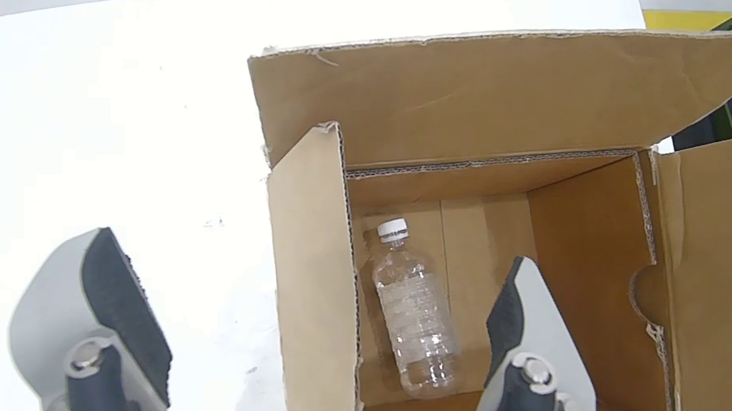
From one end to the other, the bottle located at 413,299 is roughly 19.9 cm.
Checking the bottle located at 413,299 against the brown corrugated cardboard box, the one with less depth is the brown corrugated cardboard box.
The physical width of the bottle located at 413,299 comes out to 6.6 cm.
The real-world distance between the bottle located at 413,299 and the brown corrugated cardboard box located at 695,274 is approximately 22.6 cm.
